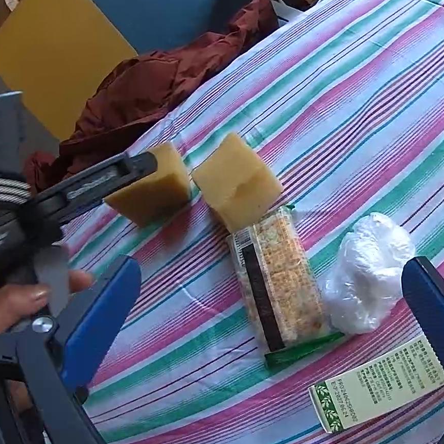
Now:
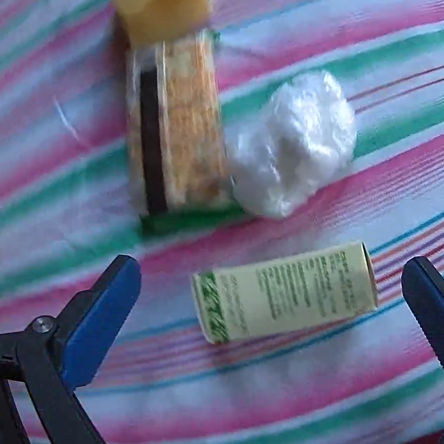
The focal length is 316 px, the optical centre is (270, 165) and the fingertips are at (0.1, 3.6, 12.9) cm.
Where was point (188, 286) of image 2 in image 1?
[309, 398]
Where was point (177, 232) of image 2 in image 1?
[295, 362]
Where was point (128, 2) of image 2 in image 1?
[215, 197]
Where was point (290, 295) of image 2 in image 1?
[385, 382]
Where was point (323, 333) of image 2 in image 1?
[427, 411]
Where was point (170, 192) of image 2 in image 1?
[284, 333]
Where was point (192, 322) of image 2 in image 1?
[317, 427]
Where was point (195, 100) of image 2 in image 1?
[288, 263]
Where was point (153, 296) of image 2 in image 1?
[283, 412]
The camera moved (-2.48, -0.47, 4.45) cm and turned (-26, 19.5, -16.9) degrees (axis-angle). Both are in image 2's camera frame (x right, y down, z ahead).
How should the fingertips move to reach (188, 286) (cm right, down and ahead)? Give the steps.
Match in image 1: (309, 398)
Lens distortion: too large to triangulate
Depth by eye ≈ 15.0 cm
Right of the camera ≈ -4.2 cm
Down from the camera ≈ 6.2 cm
From the fingertips = (right, down, depth) - fingertips = (-4.2, 6.2, 15.0) - (0.1, 3.6, 12.9) = (-4.3, 2.6, 2.1) cm
Between the fingers? no
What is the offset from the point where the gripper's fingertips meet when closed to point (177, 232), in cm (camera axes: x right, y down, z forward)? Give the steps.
Match in image 1: (295, 362)
Lens distortion: too large to triangulate
Depth by eye ≈ 15.6 cm
Right of the camera ≈ -4.8 cm
Down from the camera ≈ 3.5 cm
From the fingertips = (right, down, depth) - fingertips = (-4.8, 3.5, 15.6) - (0.1, 3.6, 12.9) = (-4.9, -0.1, 2.7) cm
Between the fingers? no
